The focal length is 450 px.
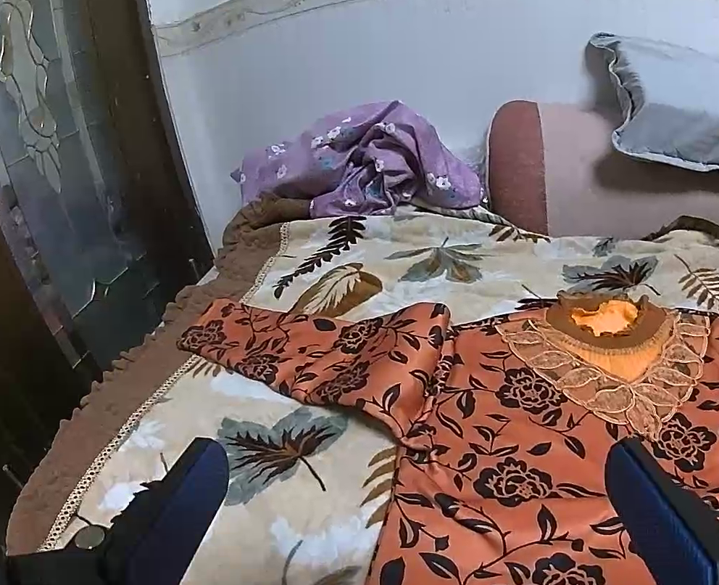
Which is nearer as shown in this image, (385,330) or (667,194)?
(385,330)

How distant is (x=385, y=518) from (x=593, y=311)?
1.208 feet

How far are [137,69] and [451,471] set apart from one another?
3.871ft

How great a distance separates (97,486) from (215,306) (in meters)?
0.347

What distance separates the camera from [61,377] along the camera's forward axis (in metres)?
0.823

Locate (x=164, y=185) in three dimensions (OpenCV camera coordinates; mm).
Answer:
(-546, -297, 1133)

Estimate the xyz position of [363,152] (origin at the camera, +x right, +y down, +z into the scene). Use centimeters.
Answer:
(0.3, -24.8, 76.7)

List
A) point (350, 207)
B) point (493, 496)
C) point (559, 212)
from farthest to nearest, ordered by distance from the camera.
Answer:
1. point (350, 207)
2. point (559, 212)
3. point (493, 496)

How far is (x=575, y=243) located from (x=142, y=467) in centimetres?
71.0

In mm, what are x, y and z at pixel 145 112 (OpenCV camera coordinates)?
(-584, -479, 1028)

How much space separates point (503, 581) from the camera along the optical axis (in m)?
0.267

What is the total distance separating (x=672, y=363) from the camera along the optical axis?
418 millimetres

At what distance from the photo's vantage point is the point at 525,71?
0.866 metres

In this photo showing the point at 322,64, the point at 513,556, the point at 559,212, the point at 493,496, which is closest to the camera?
the point at 513,556

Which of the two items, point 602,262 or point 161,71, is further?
point 161,71

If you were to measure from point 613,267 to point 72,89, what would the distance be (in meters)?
1.177

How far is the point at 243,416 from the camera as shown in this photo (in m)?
0.482

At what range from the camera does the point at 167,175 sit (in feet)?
3.723

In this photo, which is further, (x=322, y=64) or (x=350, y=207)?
(x=322, y=64)

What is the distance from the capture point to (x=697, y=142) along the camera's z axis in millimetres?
538

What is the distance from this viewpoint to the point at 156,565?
0.070 metres

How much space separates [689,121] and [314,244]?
0.685 m

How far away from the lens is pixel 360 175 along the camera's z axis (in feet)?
2.569
